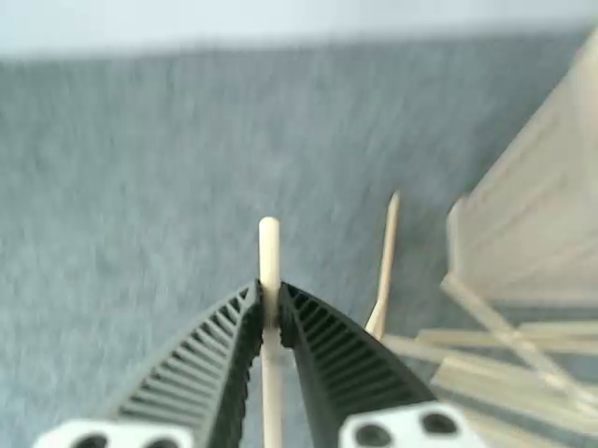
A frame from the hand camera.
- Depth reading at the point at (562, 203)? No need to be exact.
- About 0.18 meters.
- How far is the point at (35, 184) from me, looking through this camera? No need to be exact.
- 0.32 meters or so.
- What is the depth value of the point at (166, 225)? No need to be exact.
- Maybe 0.30 meters.
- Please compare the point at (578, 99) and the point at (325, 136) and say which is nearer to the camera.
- The point at (578, 99) is nearer.
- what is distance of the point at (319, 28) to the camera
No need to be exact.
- Roughly 0.34 meters.
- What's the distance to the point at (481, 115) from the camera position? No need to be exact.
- Around 0.32 meters.
